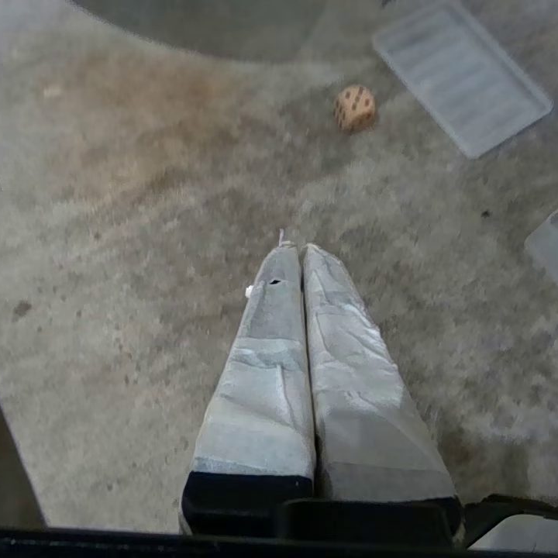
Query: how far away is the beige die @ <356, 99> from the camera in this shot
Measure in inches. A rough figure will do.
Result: 30 inches
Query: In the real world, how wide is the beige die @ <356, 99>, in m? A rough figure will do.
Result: 0.06 meters
